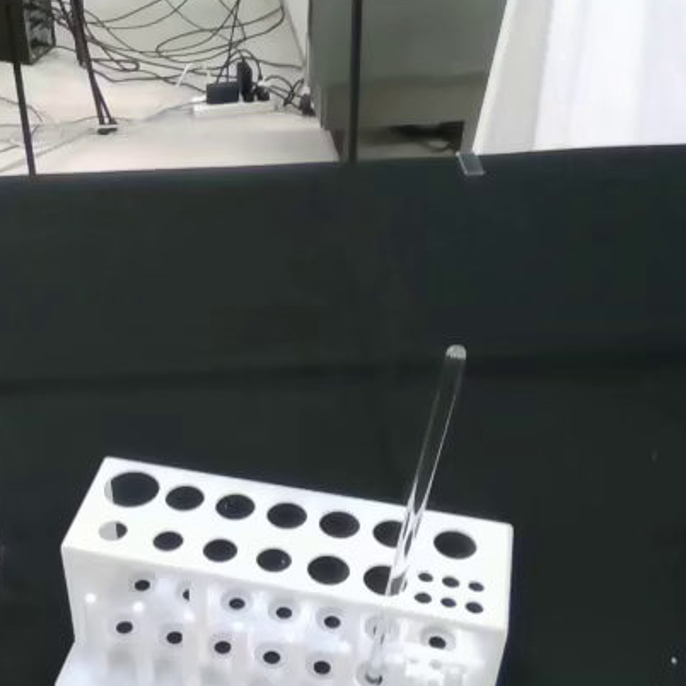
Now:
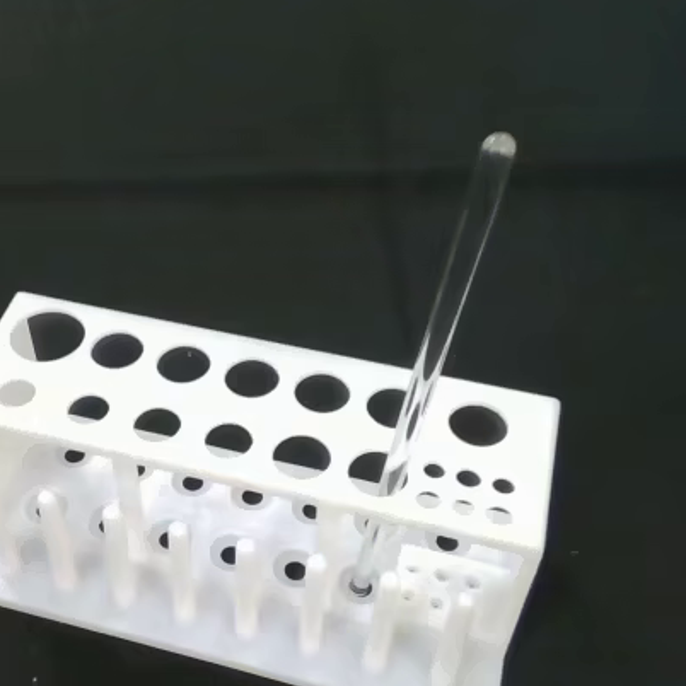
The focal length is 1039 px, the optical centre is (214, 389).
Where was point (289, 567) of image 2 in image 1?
[316, 665]
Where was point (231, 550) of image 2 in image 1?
[271, 653]
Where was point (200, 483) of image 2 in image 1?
[243, 603]
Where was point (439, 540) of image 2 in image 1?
[431, 640]
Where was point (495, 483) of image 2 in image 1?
[470, 585]
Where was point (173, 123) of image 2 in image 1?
[197, 325]
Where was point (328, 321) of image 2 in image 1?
[332, 476]
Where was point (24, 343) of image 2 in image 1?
[115, 494]
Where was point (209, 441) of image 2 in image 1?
[259, 561]
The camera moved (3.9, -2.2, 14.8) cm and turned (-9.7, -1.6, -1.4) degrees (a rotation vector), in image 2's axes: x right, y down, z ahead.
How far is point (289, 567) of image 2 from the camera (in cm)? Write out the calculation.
Same point in image 1: (316, 665)
Lens distortion: small
Corrected for the turn = (316, 665) rotated by (9.7, 1.6, 1.4) degrees = (337, 486)
Disparity in y = 486 - 567 = -81 px
Pixels from centre = 486 - 389 = 97 px
Depth = (focal length * move down - pixels from centre * move ahead) / disparity = (1039 * (-2.2) - 97 * 14.8) / (-81) = (-2285.8 - 1435.6) / (-81) = -3721.4 / (-81) = 45.9 cm
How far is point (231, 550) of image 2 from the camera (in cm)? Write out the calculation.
Same point in image 1: (271, 653)
Lens distortion: small
Corrected for the turn = (271, 653) rotated by (9.7, 1.6, 1.4) degrees = (294, 474)
Disparity in y = 474 - 550 = -76 px
Pixels from centre = 474 - 389 = 85 px
Depth = (focal length * move down - pixels from centre * move ahead) / disparity = (1039 * (-2.2) - 85 * 14.8) / (-76) = (-2285.8 - 1258) / (-76) = -3543.8 / (-76) = 46.6 cm
